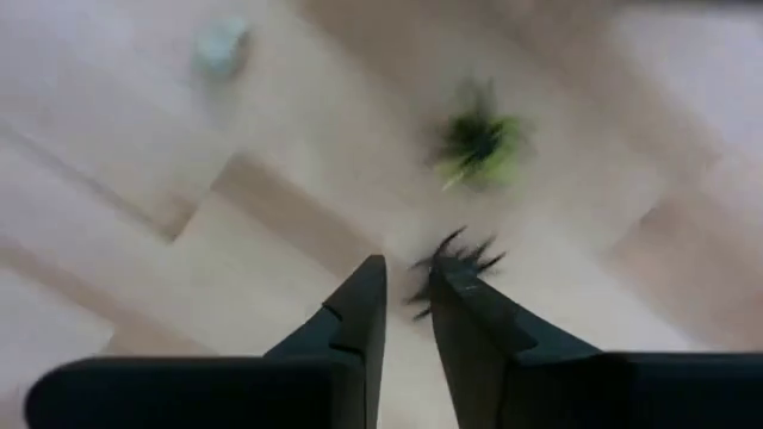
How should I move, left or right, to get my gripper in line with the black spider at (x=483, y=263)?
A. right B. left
A
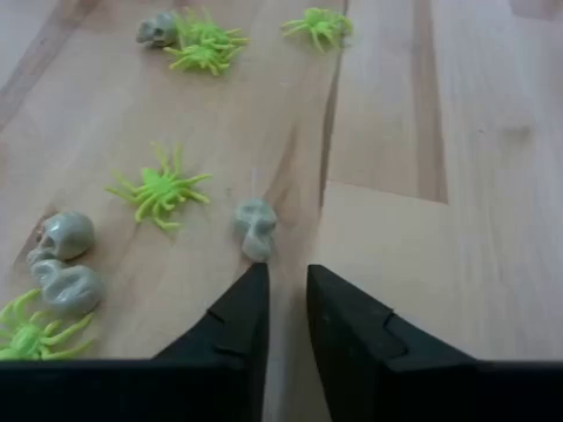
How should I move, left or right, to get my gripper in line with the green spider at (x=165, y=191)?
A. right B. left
B
